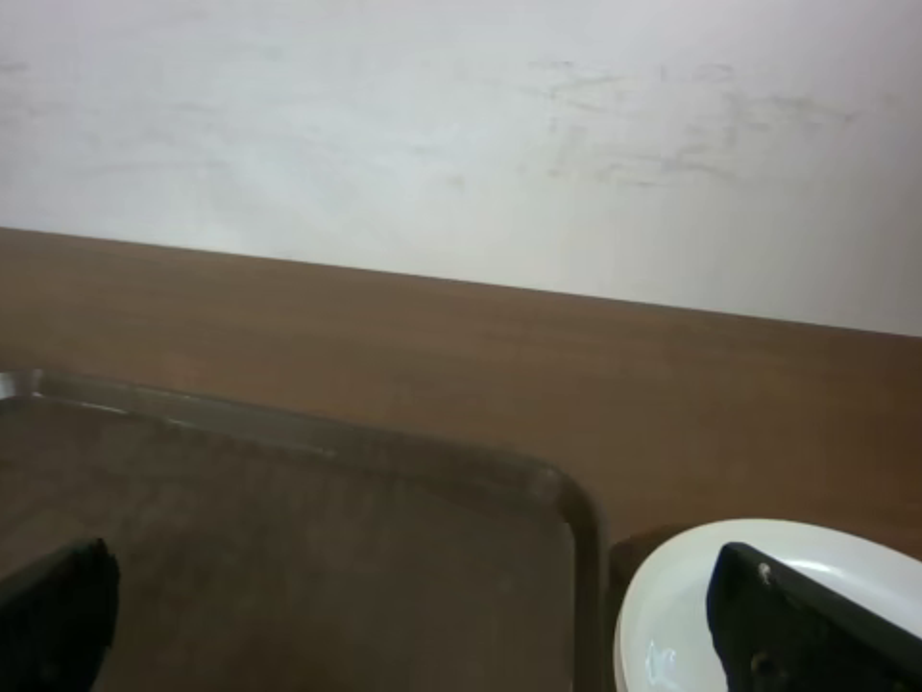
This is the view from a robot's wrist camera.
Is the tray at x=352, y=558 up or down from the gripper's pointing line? down
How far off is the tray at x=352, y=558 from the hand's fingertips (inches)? 8.9 inches
